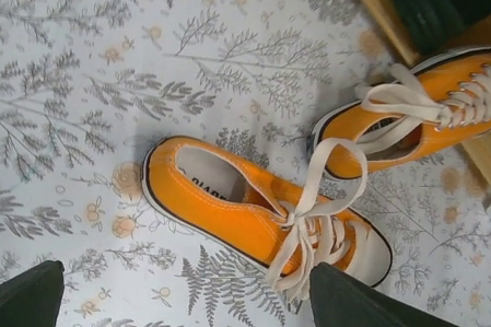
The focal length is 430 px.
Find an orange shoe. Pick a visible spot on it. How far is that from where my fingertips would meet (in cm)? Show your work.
Where the fingertips would meet: pixel (184, 272), depth ~ 14.9 cm
Orange shoe: pixel (466, 92), depth ~ 38.8 cm
Ahead = object depth - fingertip depth = 38.8 - 14.9 = 23.9 cm
Right of the fingertips ~ 25.4 cm
Down from the fingertips ~ -13.6 cm
Total distance = sqrt(ahead**2 + right**2 + down**2) = sqrt(23.9**2 + 25.4**2 + (-13.6)**2) = 37.4 cm
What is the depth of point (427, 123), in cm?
36.3
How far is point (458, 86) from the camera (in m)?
0.391
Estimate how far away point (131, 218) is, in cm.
34.8
